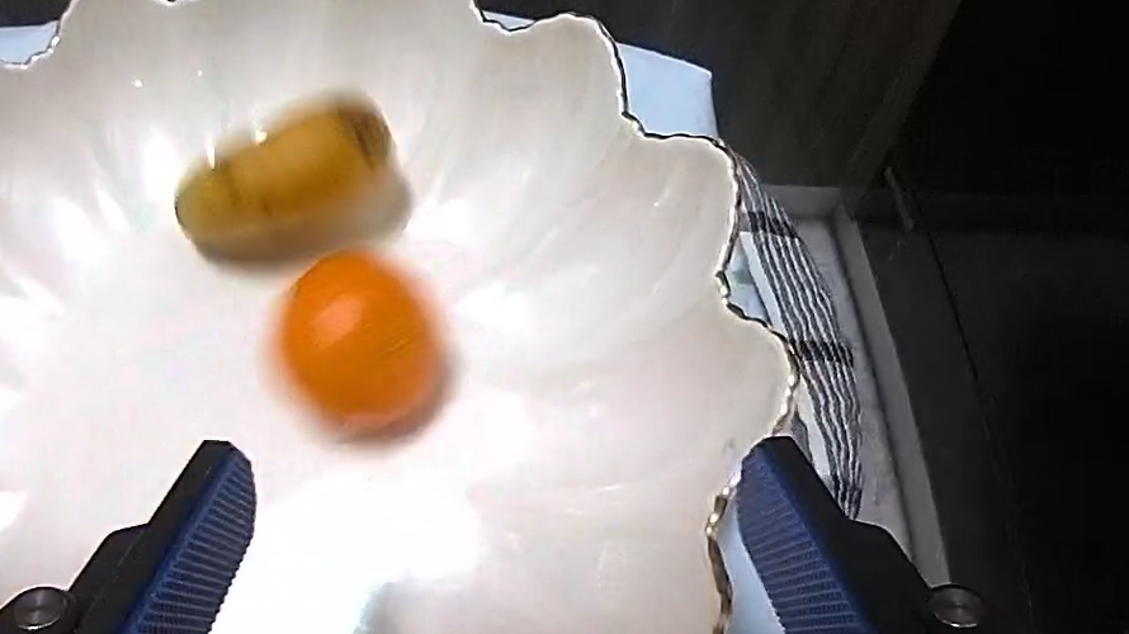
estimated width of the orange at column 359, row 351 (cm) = 5.0
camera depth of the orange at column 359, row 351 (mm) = 186
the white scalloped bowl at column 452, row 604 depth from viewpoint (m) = 0.185
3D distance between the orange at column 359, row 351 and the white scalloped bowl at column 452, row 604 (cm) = 7.0
